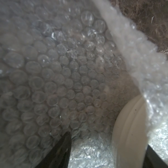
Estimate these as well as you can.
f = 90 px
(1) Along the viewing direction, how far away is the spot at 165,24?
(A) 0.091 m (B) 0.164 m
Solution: B
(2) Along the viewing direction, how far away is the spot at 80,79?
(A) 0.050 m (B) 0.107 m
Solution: B
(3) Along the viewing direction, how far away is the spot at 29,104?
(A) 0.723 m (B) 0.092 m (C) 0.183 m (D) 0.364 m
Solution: B
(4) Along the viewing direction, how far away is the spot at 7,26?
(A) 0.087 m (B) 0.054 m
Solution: A
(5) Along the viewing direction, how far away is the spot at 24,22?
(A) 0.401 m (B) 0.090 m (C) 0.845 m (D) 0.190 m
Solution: B
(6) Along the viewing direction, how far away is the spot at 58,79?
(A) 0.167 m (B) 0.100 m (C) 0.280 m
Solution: B
